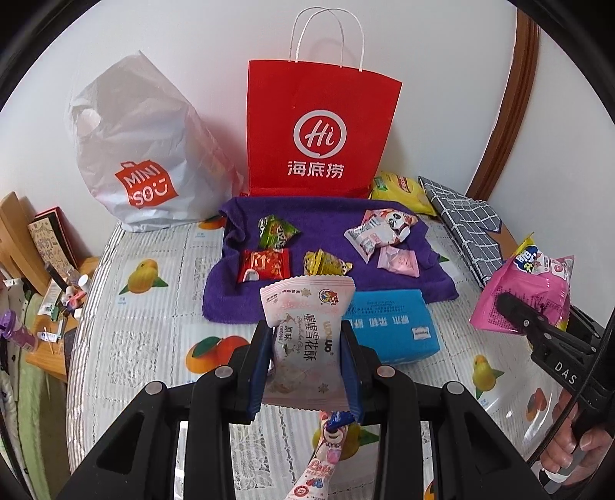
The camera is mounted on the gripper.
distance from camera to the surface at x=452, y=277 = 14.7 in.
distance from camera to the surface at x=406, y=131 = 17.9 in.
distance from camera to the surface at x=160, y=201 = 12.5 in.
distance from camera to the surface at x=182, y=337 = 10.2 in.
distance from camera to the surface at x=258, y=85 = 9.9 in.
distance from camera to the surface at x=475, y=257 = 14.6 in.
